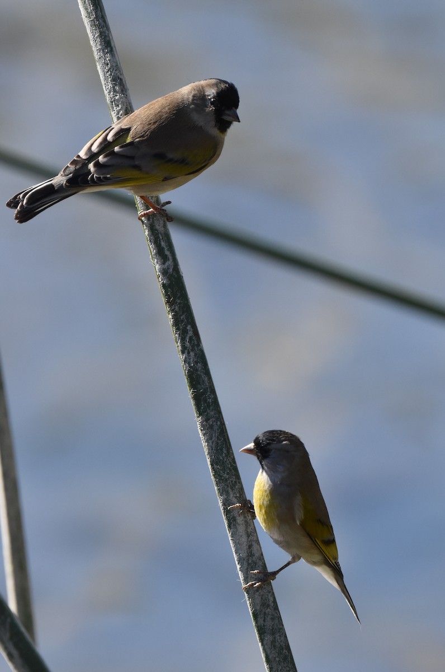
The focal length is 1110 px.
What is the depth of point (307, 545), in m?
0.498
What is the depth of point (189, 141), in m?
0.508
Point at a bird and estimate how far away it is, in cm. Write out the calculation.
Location: (145, 149)
Edge pixels: (14, 215), (237, 105)
Apparent size = sqrt((237 - 14)^2 + (215 - 105)^2) = 249 px
Real size: about 11.0 cm
Distance from the camera = focal length * real size / apparent size = 1110 * 11.0 / 249 = 49.0 cm
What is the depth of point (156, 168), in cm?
48.7
